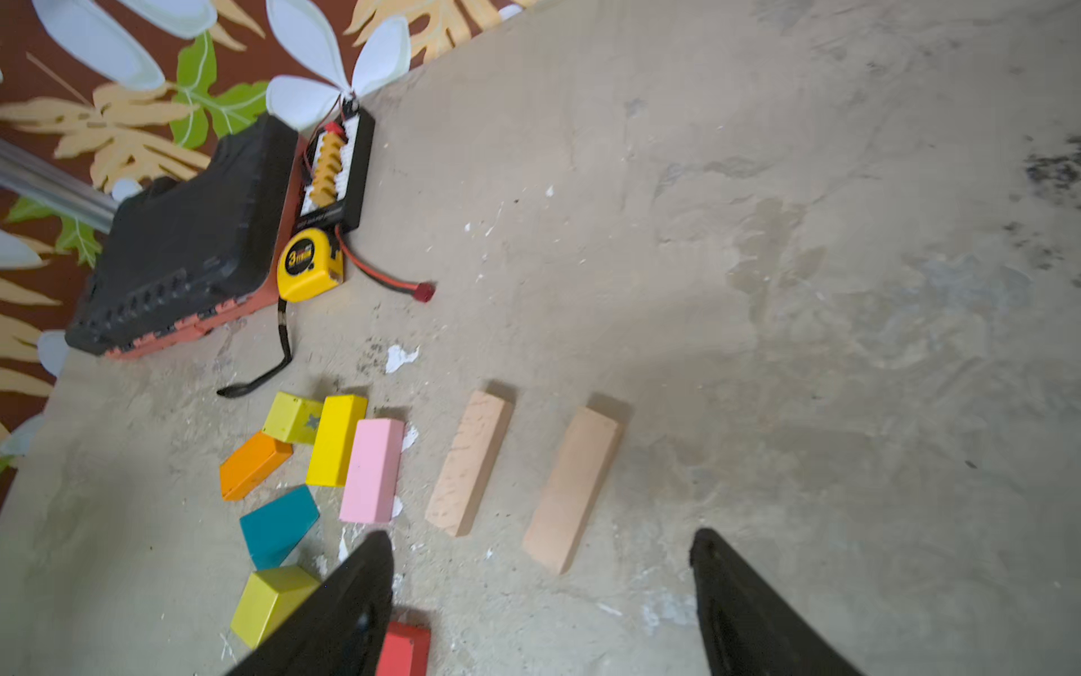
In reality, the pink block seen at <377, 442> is three centimetres wide.
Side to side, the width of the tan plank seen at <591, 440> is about three centimetres.
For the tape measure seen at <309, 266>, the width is six centimetres.
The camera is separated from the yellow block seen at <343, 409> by twenty-seven centimetres.
